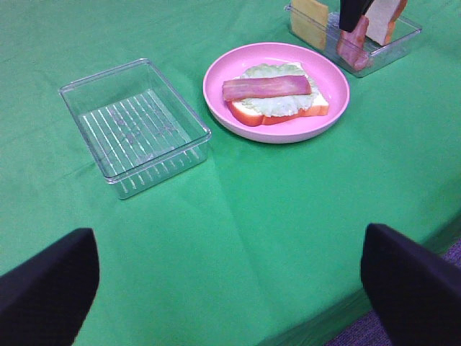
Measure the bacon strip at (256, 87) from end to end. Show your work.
Real size: about 12.5 cm
Edge pixels: (222, 90), (308, 83)
Apparent size = sqrt((308 - 222)^2 + (90 - 83)^2) = 86 px
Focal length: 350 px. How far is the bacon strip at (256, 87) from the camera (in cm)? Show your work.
Depth = focal length * real size / apparent size = 350 * 12.5 / 86 = 50.9 cm
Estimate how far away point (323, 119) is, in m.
0.499
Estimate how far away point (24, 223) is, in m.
0.406
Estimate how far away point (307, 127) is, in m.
0.490
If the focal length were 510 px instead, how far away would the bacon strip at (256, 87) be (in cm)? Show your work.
Depth = focal length * real size / apparent size = 510 * 12.5 / 86 = 74.1 cm
